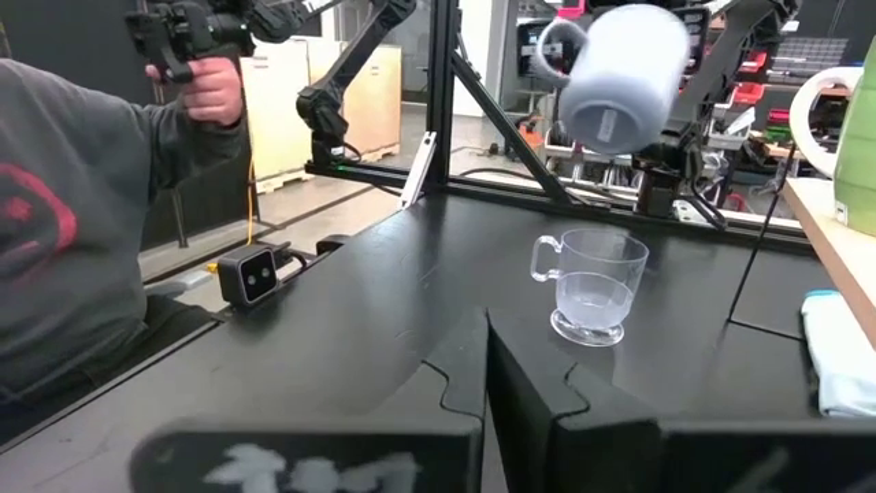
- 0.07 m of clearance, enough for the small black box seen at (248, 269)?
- yes
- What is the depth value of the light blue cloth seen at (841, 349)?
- The depth is 0.371 m.
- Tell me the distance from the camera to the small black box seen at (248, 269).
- Depth: 0.410 m.
